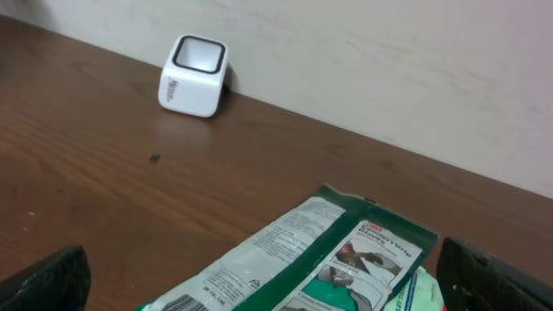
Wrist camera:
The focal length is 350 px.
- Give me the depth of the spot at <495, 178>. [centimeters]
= 60.6
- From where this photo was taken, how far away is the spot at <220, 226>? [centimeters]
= 34.1
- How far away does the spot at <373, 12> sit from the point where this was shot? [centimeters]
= 51.9
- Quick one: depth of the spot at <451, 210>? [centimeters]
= 48.7
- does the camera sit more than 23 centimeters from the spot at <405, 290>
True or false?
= True.
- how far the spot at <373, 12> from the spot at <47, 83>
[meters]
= 0.493
